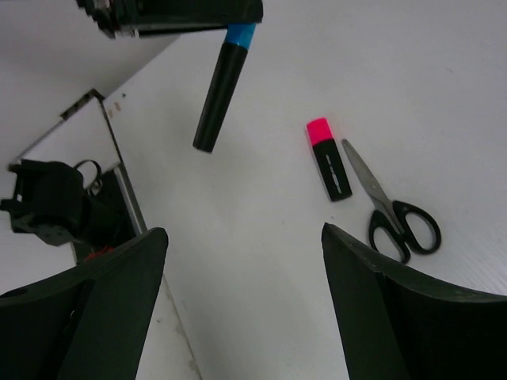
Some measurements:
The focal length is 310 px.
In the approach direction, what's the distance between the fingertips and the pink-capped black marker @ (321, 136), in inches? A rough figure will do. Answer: 8 in
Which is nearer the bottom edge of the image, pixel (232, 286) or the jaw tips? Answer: Pixel (232, 286)
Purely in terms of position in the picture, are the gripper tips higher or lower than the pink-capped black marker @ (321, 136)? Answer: Lower
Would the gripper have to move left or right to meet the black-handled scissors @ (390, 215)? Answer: Right
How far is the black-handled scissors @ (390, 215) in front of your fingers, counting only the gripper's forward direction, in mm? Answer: 102 mm
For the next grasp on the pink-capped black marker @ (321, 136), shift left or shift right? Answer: Right
